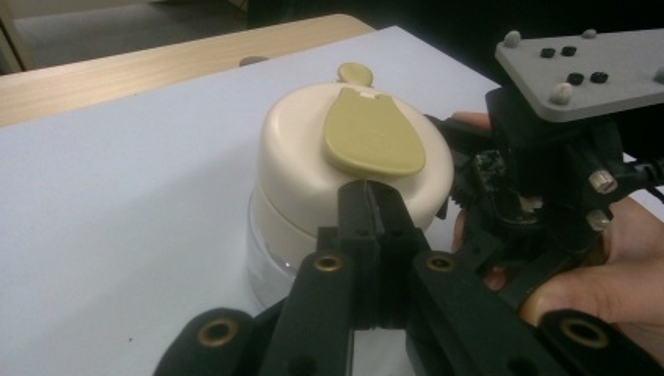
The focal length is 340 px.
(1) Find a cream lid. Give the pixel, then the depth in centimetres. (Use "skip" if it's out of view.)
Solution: (313, 168), 11.2 centimetres
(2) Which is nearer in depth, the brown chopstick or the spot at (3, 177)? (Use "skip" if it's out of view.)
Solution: skip
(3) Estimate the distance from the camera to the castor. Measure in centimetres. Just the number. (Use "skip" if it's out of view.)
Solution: skip
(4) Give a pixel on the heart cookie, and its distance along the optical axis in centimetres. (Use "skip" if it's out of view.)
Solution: skip
